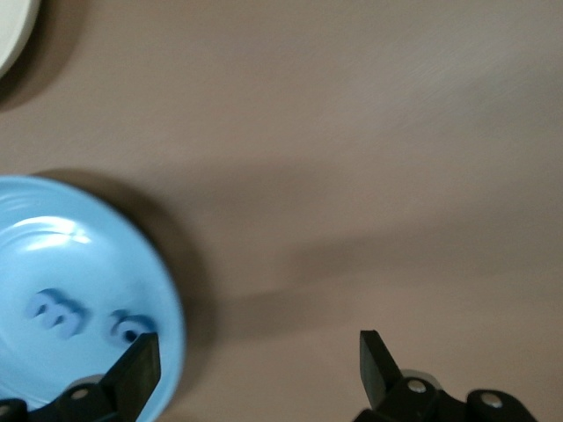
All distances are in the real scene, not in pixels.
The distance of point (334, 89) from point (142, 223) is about 0.151 meters.
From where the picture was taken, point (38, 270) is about 0.234 meters away.
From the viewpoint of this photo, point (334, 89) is 0.204 meters away.
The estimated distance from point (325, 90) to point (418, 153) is 0.068 meters.
